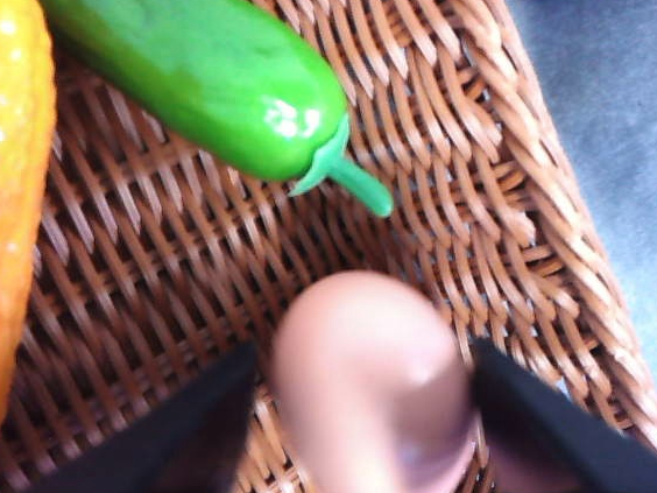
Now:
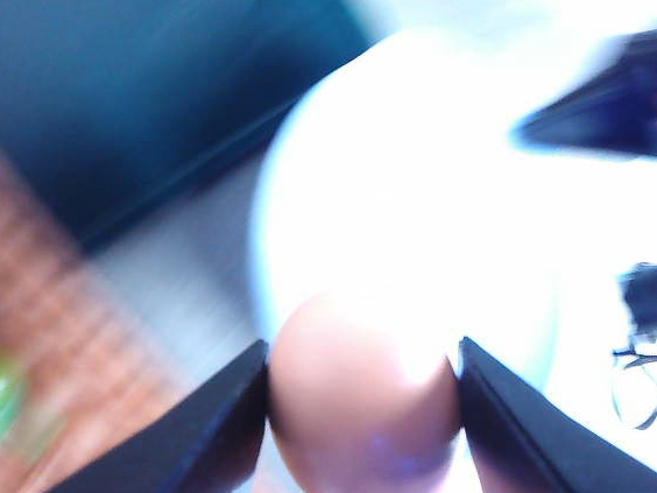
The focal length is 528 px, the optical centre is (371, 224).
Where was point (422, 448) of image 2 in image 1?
moved
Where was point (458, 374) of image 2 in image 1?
on the gripper
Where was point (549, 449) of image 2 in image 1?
on the gripper
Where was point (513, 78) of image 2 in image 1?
out of view
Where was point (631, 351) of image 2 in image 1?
out of view
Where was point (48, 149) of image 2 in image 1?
out of view
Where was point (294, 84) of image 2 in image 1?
out of view
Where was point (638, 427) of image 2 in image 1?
out of view
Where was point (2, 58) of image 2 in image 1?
out of view
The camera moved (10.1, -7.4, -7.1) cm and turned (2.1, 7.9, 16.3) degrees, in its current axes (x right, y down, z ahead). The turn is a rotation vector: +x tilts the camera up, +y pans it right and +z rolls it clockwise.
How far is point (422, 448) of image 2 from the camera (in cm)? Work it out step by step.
In image 1: it moved, so can't triangulate
Estimated depth ≈ 9.4 cm
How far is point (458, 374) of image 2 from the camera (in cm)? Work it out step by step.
In image 1: it moves with the camera, so can't triangulate
Estimated depth ≈ 11.4 cm
